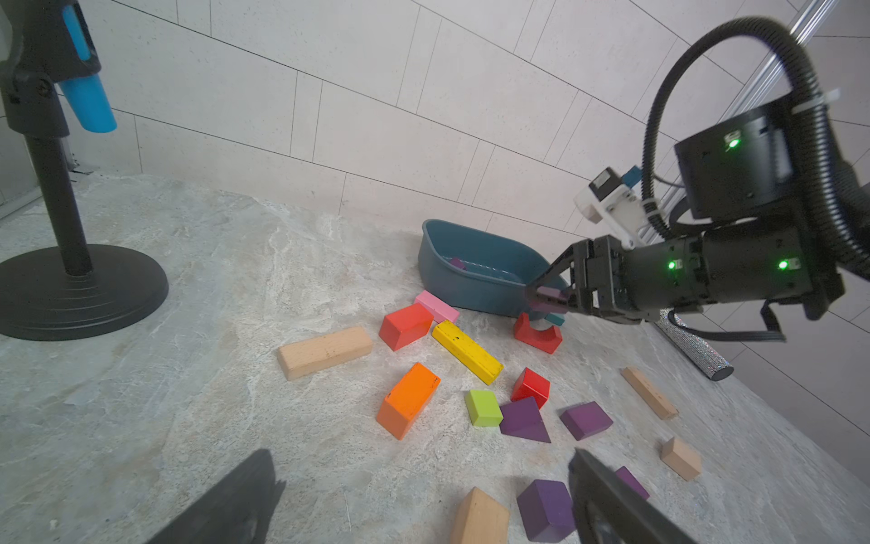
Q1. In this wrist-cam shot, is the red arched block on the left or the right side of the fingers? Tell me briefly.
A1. With the gripper as reference, the red arched block sits to the right.

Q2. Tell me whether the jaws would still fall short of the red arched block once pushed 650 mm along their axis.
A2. No

